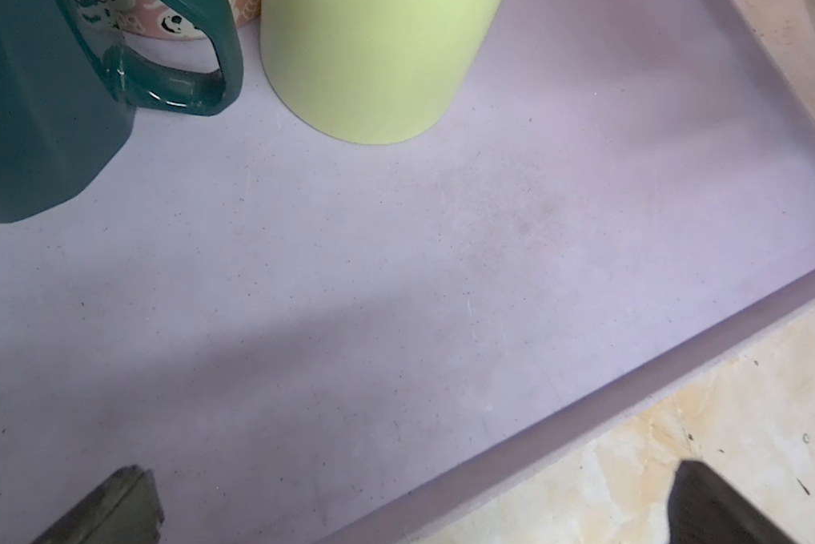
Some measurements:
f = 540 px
distance from fingertips to the lavender tray seen at column 331, row 328 (centimetres) = 8.2
